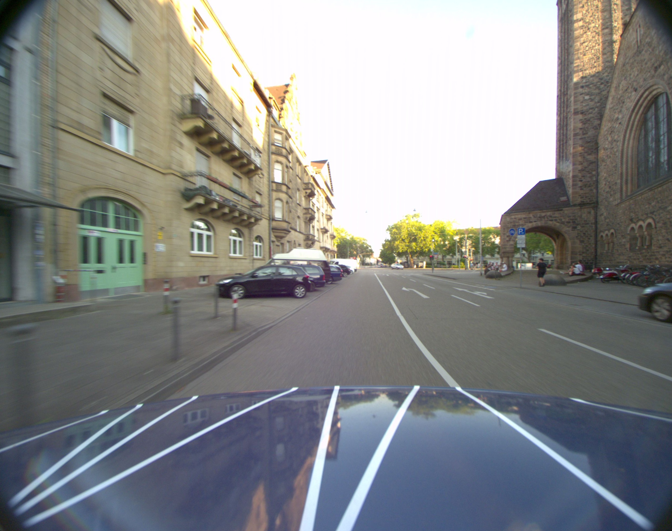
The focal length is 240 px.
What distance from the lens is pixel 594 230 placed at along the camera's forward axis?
872 inches

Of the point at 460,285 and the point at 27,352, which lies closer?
the point at 27,352

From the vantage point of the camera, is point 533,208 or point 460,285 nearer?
point 460,285

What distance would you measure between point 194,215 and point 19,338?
851 centimetres

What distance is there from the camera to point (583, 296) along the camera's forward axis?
10.4 metres

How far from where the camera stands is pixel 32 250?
6476 millimetres

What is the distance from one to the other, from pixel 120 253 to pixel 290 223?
1522cm

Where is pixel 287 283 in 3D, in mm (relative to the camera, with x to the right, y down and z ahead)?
(-2149, 668, 10268)

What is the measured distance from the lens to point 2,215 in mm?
6265

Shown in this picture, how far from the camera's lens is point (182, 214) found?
37.0 ft

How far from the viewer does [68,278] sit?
734cm

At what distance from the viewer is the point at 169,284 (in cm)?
1067

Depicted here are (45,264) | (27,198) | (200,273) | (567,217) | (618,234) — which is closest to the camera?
(27,198)

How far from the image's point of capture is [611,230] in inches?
765

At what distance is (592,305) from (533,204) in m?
21.7

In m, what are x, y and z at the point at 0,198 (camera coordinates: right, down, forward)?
(-7.58, -1.56, 5.31)

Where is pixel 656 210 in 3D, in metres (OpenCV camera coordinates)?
(19.21, -3.44, 14.21)

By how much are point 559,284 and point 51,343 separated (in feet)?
69.5

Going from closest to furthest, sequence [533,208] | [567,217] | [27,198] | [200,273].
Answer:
[27,198], [200,273], [567,217], [533,208]

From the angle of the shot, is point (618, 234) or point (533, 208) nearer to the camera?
point (618, 234)

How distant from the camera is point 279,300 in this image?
34.8 ft

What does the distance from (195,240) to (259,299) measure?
5051mm

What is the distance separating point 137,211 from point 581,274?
28.0 meters
